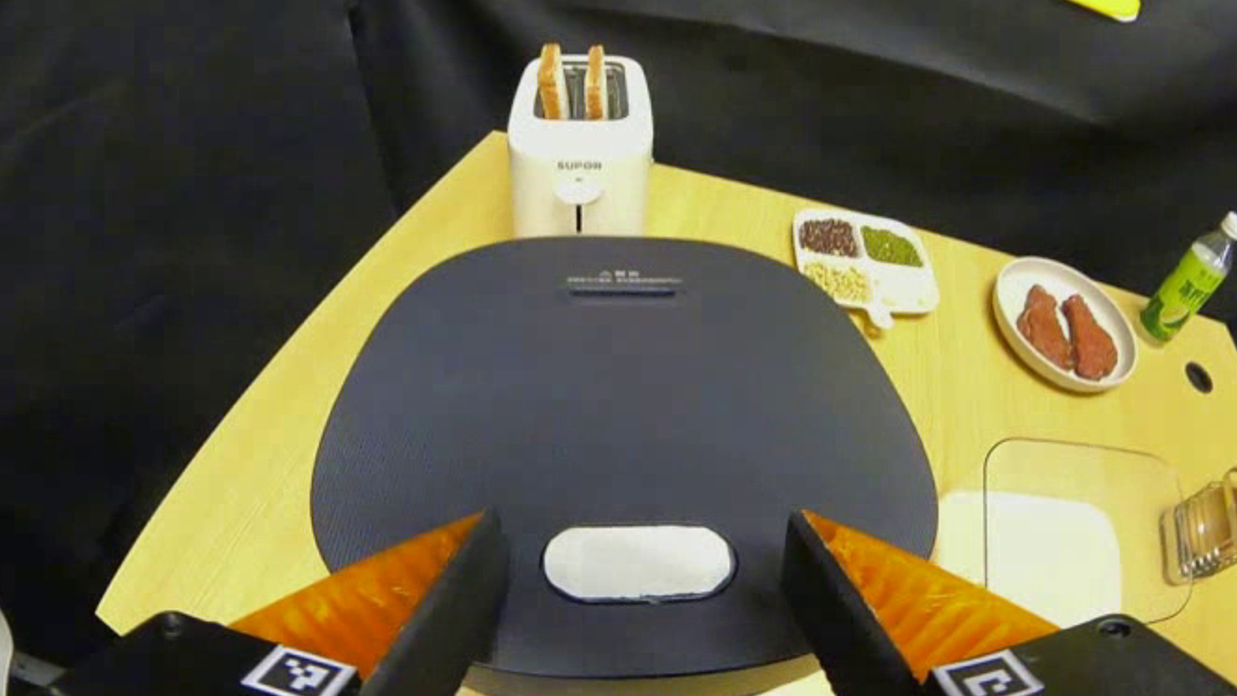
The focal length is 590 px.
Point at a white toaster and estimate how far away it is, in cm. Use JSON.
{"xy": [579, 150], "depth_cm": 41.9}
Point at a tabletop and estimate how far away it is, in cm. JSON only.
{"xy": [260, 504], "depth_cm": 31.5}
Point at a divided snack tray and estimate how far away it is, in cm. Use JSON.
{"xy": [868, 254], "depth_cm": 58.5}
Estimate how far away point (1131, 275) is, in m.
0.735
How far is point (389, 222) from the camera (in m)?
0.902
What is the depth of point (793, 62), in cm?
64.6
